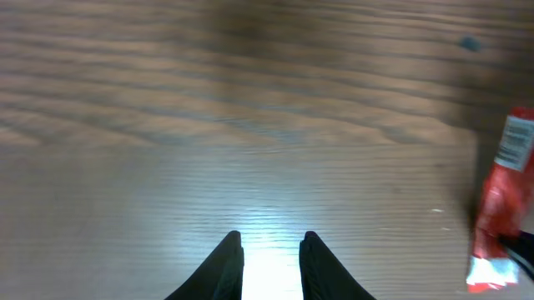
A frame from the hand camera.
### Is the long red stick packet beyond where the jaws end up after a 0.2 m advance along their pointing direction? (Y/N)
N

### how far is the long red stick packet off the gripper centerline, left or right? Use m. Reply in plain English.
The lateral move that lines the hand up with the long red stick packet is 0.170 m to the right.

